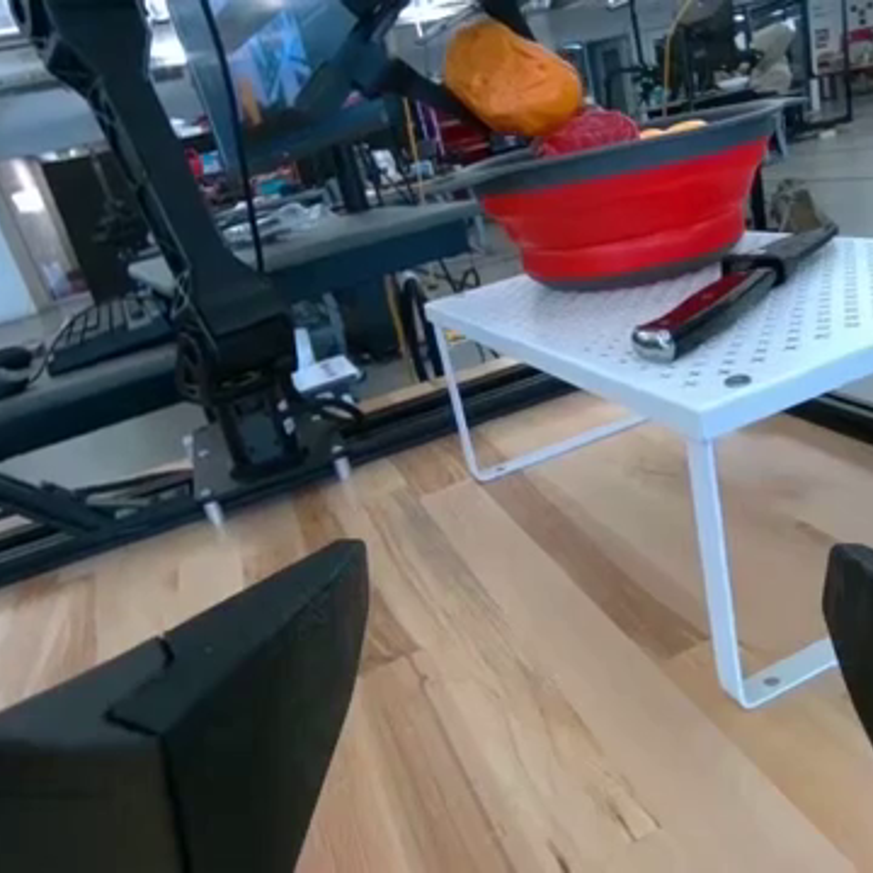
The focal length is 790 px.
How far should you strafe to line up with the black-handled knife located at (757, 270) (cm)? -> 10.1 centimetres right
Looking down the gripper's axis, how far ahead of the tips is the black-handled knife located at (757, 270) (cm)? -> 28.7 centimetres
